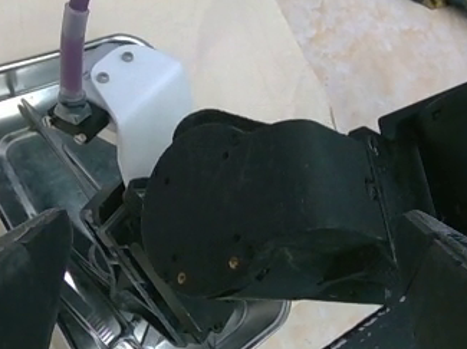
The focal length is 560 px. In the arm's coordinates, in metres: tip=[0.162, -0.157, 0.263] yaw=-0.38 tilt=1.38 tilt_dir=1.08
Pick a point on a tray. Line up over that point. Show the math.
Tray: pixel (23, 177)
Where the gripper would land: (184, 255)
Error right in the picture ≈ -0.025 m
Error up in the picture ≈ 0.108 m
Picture right, in the arm's axes = (cos(yaw), sin(yaw)) = (cos(-0.38), sin(-0.38)) = (0.929, -0.371)
Picture up, in the arm's axes = (-sin(yaw), cos(yaw)) = (0.371, 0.929)
Move = error right * picture right + error up * picture up = -0.025 * (0.929, -0.371) + 0.108 * (0.371, 0.929) = (0.017, 0.110) m
New position = tip + move = (0.162, -0.157) + (0.017, 0.110) = (0.179, -0.047) m
Length of the move = sqrt(0.017^2 + 0.110^2) = 0.111 m
Lined up before moving (within 0.02 m)? 0.111 >= 0.02, so no
